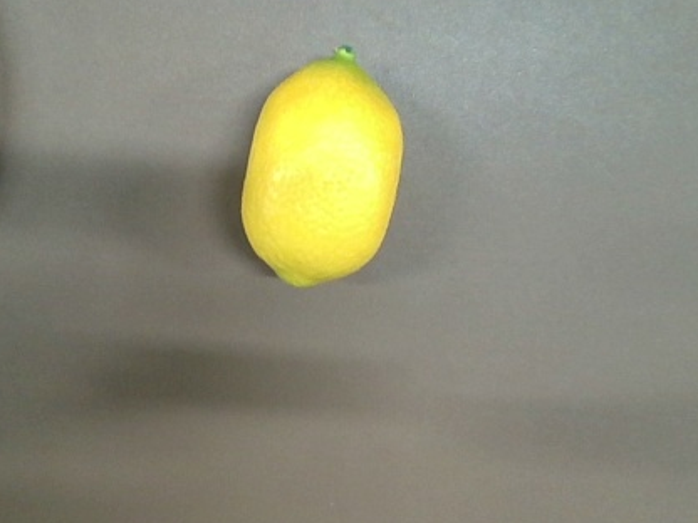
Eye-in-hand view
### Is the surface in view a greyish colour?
Yes, it's grey.

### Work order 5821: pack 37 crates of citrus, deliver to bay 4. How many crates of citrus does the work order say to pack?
The work order says to pack 37 crates.

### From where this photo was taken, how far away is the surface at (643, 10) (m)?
Depth: 0.282 m.

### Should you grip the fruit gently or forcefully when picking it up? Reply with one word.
Gently

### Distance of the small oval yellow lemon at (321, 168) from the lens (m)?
0.229 m, roughly.

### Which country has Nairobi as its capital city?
Nairobi is the capital of Kenya.

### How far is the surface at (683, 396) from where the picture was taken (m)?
It's about 0.321 m away.

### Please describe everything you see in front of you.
A single yellow lemon, or a realistic imitation of one, with a green tip rests on a plain grey surface. Soft shadows fall across the surface, and the rest of it is mostly empty.

